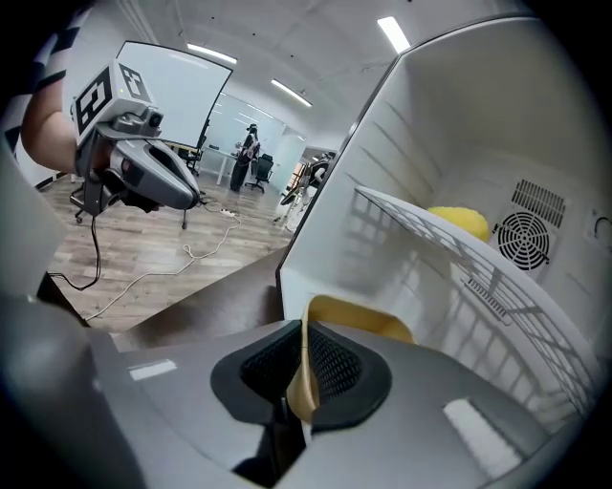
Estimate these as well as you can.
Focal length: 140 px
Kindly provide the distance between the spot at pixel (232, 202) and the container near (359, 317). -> 2.90 metres
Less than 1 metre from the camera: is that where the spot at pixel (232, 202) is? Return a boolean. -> False
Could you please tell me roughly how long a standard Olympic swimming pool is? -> 50 metres
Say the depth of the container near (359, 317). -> 0.15 metres
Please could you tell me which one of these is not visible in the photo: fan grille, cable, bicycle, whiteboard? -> Bicycle
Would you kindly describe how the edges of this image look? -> The edges are dark and curved, as with a fisheye lens.
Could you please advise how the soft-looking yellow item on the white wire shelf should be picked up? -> Gently, with a light grip
